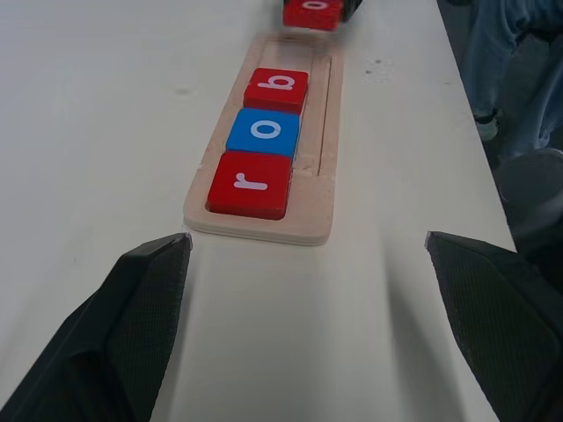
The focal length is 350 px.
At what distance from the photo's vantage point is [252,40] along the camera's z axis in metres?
0.251

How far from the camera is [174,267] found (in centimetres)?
9.1

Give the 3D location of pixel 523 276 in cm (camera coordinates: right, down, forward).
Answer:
(4.9, 1.4, 7.1)

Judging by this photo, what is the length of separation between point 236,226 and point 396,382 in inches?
3.27

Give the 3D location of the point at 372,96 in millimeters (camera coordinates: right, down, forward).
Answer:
(57, -72, 220)

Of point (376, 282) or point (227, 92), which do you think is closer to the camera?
point (376, 282)

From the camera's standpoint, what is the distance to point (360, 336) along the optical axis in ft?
0.417

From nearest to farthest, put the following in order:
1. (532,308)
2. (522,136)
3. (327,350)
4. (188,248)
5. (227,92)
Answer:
(532,308) → (188,248) → (327,350) → (227,92) → (522,136)

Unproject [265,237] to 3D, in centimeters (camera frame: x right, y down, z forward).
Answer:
(-0.7, 1.2, 14.8)

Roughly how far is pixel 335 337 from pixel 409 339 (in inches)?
1.06

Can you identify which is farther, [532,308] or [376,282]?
[376,282]

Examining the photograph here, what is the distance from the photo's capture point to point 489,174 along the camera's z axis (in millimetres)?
184

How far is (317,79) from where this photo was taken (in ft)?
0.719

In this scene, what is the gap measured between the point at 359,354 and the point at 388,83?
0.583ft

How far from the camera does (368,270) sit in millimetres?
144

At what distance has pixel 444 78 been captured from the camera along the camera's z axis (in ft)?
0.777

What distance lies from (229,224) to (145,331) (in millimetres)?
78

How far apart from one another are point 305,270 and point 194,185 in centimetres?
6.4

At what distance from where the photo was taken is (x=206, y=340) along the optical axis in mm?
124

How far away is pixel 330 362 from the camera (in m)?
0.121

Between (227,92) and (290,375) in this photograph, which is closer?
(290,375)

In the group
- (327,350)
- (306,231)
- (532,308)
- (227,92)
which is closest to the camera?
(532,308)

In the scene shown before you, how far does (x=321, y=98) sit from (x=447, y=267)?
14.1cm
